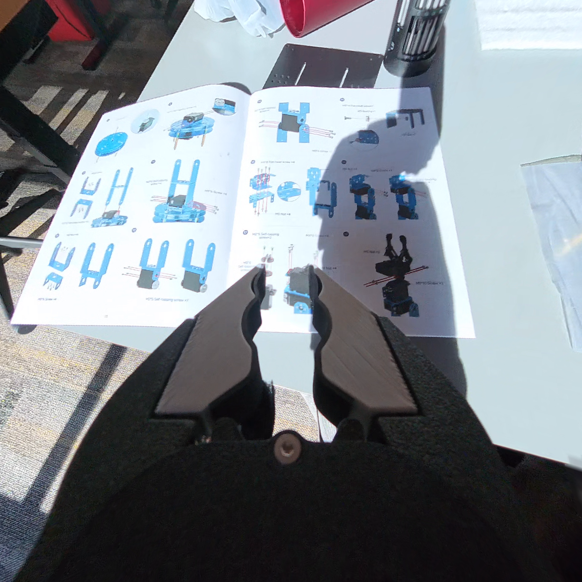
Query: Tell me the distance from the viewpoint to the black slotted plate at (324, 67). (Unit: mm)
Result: Approximately 306 millimetres.
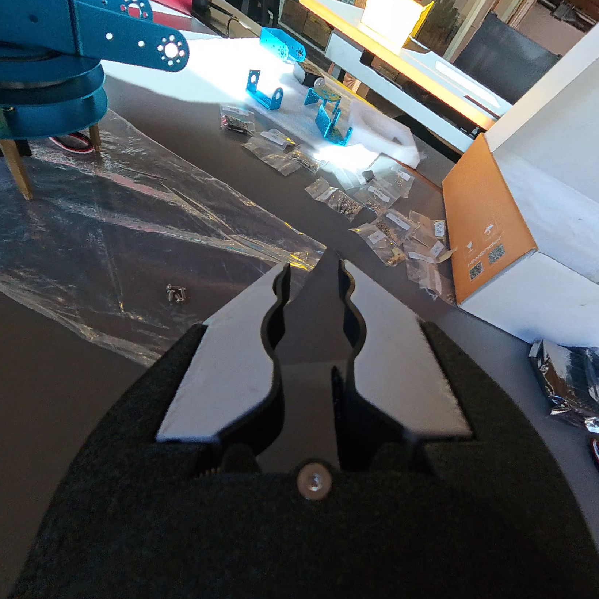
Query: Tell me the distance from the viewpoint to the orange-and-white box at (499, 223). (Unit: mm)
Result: Approximately 275 millimetres.
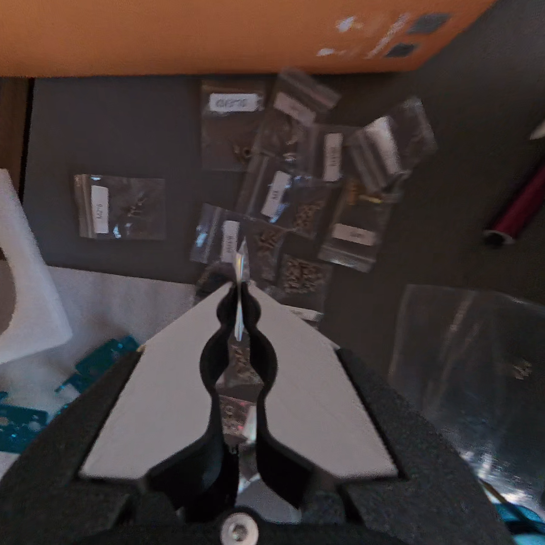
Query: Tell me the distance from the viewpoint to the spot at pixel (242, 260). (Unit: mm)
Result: Approximately 154 millimetres.
